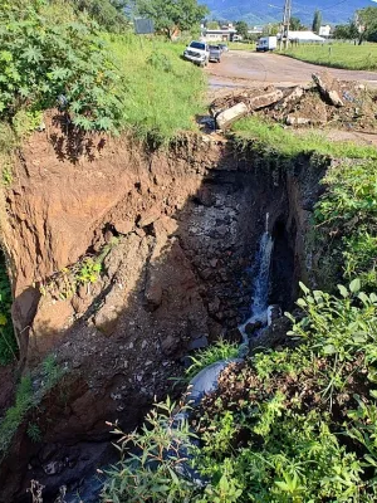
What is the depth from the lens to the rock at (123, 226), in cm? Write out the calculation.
Edge pixels: (112, 226), (134, 226)
True size across the line of sight ≈ 36.8 cm
Size in pixels = 134 - 112 = 22 px
Focal length ≈ 360 px
Distance from the camera = focal length · true size / size in pixels = 360 · 36.8 / 22 = 602.2 cm
